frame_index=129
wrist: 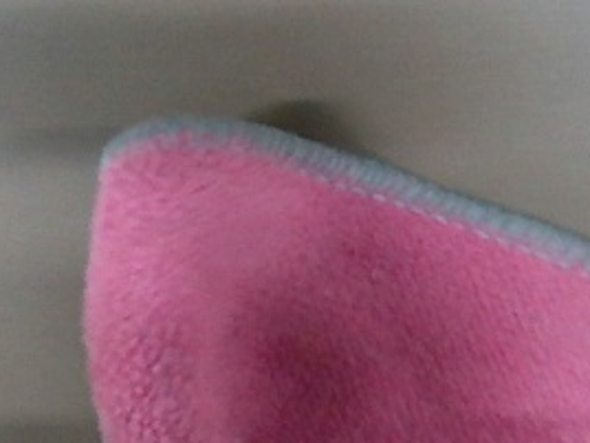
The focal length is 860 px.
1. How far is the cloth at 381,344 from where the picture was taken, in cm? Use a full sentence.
From the look of it, the cloth at 381,344 is 15.0 cm from the camera.
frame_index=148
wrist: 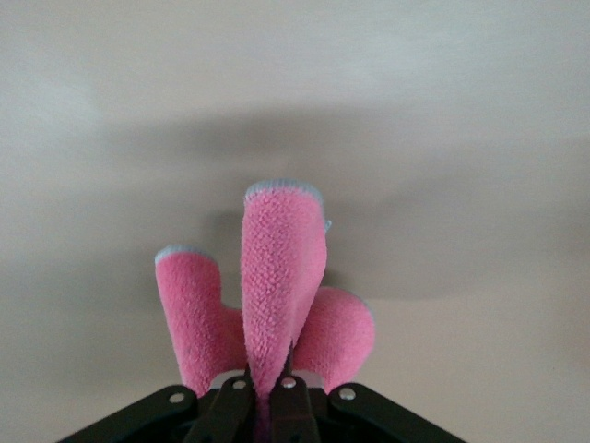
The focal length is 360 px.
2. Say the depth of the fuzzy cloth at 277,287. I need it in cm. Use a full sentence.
From the look of it, the fuzzy cloth at 277,287 is 13.4 cm from the camera.
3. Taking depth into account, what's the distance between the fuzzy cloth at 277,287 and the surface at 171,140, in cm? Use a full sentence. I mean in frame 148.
As the crow flies, the fuzzy cloth at 277,287 to the surface at 171,140 is 17.9 cm.
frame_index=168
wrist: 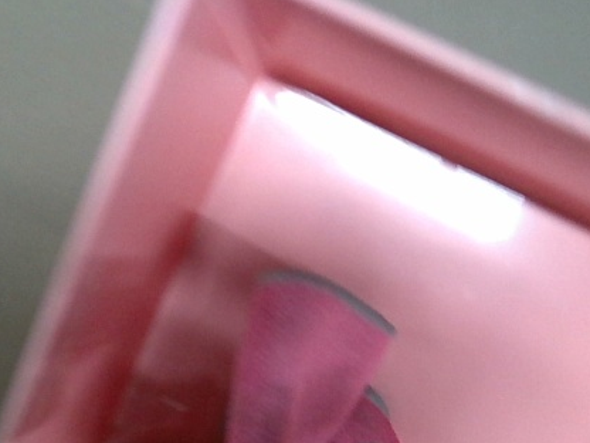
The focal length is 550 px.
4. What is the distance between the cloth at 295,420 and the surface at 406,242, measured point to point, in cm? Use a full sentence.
The actual distance between the cloth at 295,420 and the surface at 406,242 is close to 9.8 cm.
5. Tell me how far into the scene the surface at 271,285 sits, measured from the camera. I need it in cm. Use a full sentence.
The camera is separated from the surface at 271,285 by 18.3 cm.
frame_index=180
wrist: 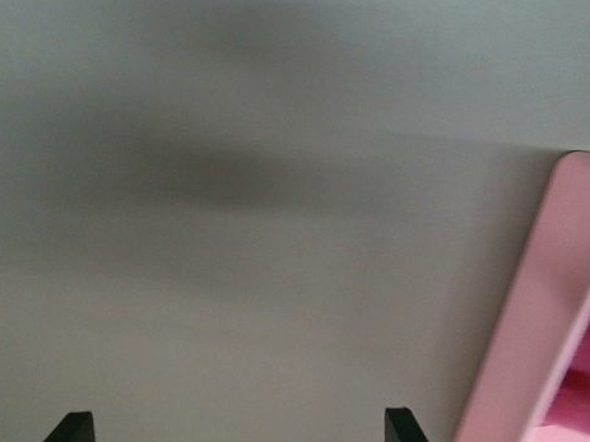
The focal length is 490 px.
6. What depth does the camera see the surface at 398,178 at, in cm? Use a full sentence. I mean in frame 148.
Looking through the camera, the surface at 398,178 is about 26.0 cm away.
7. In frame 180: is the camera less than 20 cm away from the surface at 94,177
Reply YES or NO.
NO
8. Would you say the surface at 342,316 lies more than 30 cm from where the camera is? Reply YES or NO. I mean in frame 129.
NO
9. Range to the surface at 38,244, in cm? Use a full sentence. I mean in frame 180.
Along the camera's viewing axis, the surface at 38,244 is 39.1 cm out.
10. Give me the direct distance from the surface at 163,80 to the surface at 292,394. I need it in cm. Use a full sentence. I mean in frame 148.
The Euclidean distance from the surface at 163,80 to the surface at 292,394 measures 22.8 cm.
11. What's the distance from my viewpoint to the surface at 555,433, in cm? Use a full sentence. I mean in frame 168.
The distance from the camera to the surface at 555,433 is 24.9 cm.
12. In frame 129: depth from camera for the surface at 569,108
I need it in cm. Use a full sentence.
Looking through the camera, the surface at 569,108 is about 14.6 cm away.
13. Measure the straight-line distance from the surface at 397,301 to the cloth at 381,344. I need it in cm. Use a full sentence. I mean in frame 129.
The surface at 397,301 and the cloth at 381,344 are 0.8 cm apart.
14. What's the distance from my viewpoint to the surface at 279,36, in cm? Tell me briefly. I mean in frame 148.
The depth of the surface at 279,36 is 23.5 cm.
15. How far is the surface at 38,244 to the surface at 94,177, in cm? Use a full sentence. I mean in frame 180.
The 3D distance between the surface at 38,244 and the surface at 94,177 comes to 8.2 cm.
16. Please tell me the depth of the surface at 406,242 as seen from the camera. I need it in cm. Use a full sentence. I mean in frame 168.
The surface at 406,242 appears at a camera distance of 24.2 cm.
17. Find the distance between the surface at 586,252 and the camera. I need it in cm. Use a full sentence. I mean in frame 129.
Relative to the camera, the surface at 586,252 sits at a depth of 15.0 cm.
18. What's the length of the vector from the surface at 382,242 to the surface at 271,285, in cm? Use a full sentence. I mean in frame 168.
The direct distance between the surface at 382,242 and the surface at 271,285 works out to 7.5 cm.
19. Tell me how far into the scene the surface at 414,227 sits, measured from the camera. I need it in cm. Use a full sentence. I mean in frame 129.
The z-distance from the camera to the surface at 414,227 is 14.7 cm.
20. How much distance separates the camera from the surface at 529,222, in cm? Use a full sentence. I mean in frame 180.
The surface at 529,222 has a depth from the camera of 36.1 cm.
